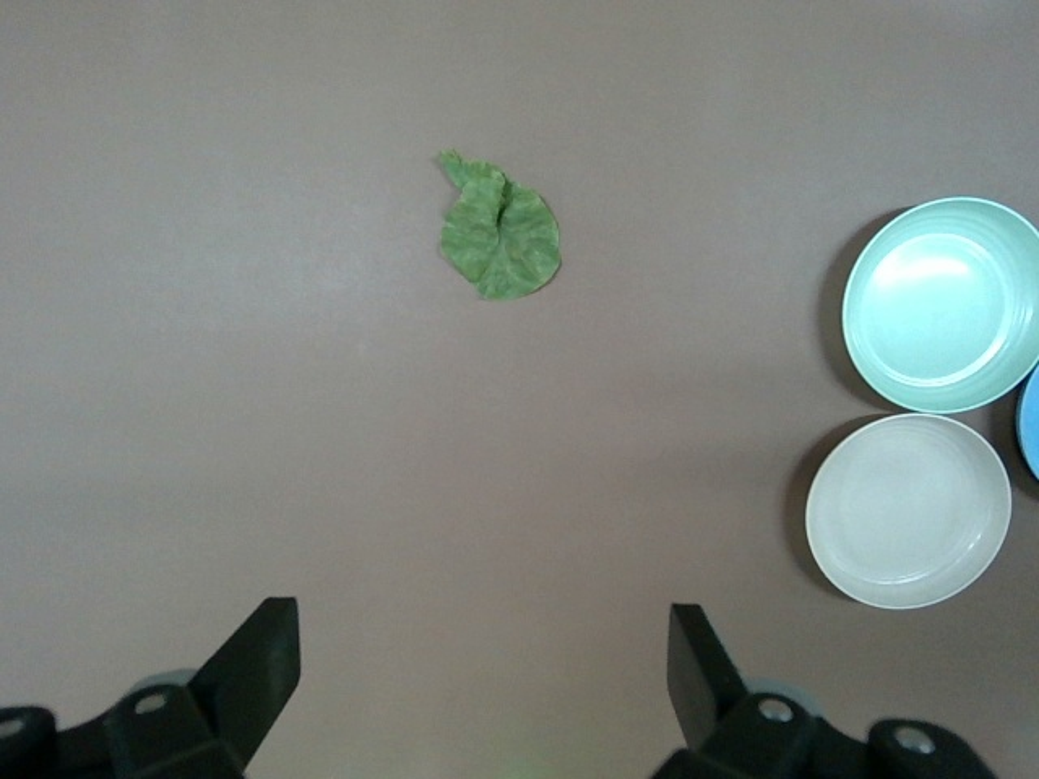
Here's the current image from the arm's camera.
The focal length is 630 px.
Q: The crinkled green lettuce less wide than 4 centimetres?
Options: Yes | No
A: No
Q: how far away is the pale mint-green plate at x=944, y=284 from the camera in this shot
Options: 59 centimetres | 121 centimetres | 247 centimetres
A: 59 centimetres
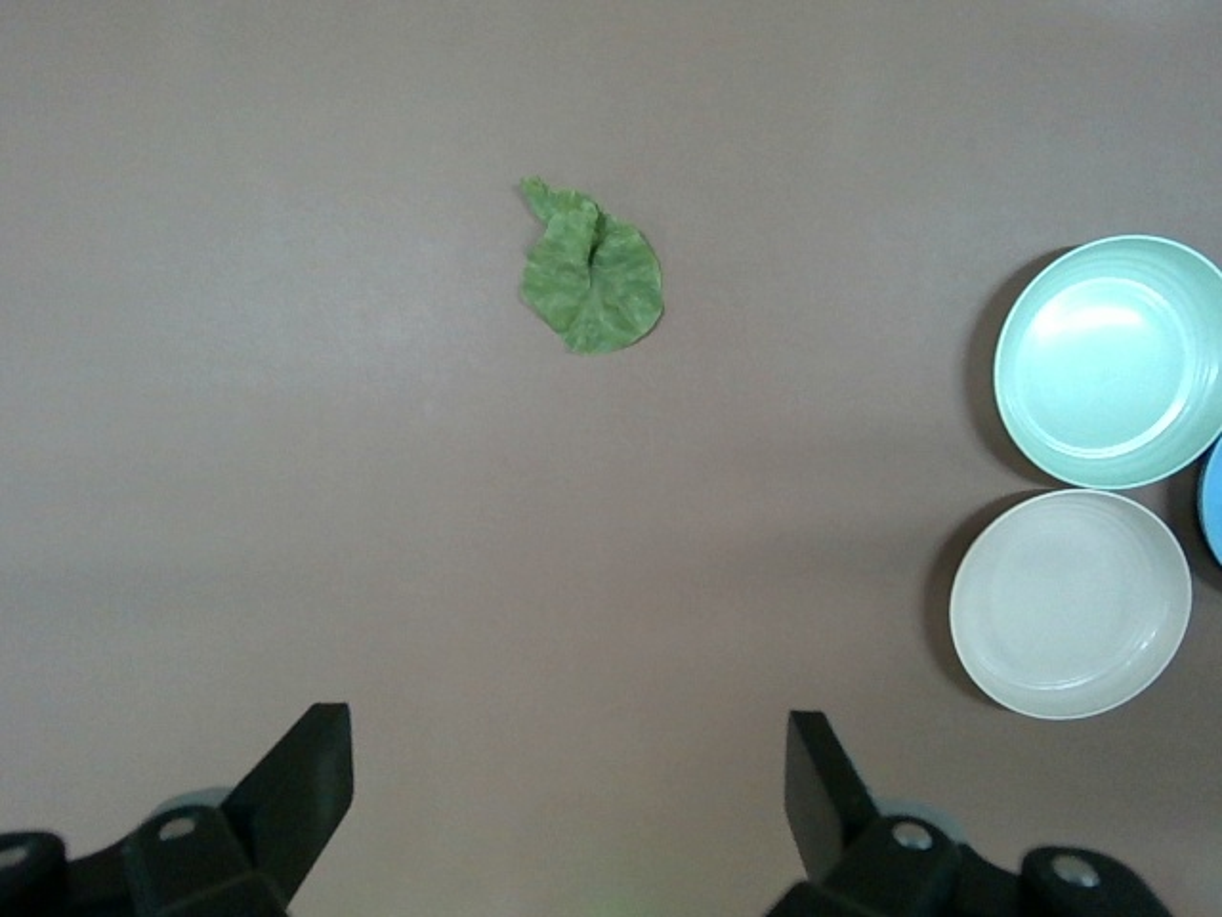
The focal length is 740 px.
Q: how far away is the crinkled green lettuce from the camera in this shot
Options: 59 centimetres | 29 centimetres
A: 59 centimetres
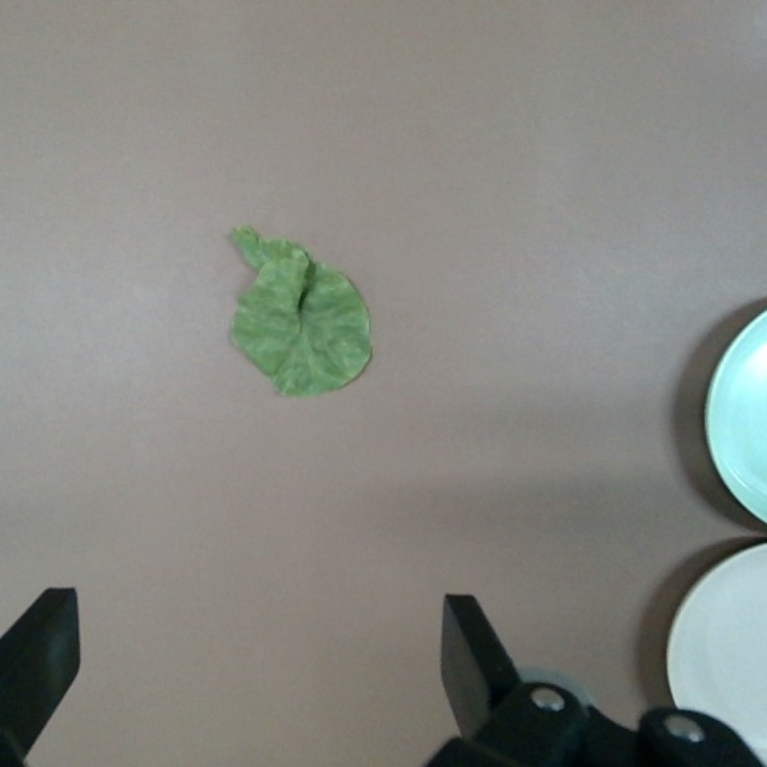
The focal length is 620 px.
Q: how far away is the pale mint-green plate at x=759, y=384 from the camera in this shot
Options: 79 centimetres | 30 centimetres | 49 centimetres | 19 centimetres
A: 49 centimetres
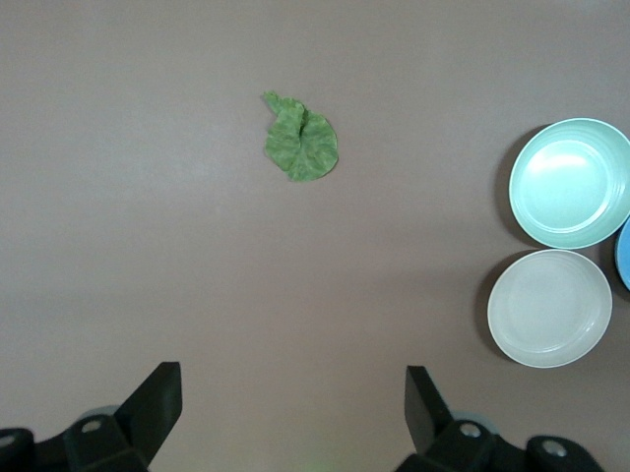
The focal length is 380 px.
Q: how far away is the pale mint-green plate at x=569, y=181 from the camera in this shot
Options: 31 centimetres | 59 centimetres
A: 59 centimetres
